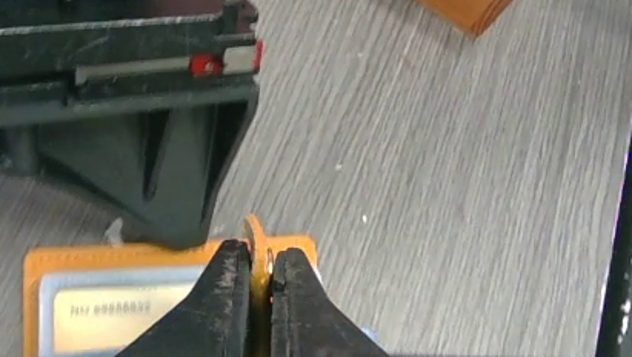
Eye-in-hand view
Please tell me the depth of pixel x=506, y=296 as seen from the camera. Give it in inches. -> 10.7 in
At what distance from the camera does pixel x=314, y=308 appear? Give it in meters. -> 0.105 m
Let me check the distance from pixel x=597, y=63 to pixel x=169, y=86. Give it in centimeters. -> 24.7 cm
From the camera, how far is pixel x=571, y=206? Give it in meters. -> 0.297 m
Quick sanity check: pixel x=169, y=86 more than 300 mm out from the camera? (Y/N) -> N
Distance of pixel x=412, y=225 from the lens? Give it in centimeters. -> 27.1 cm
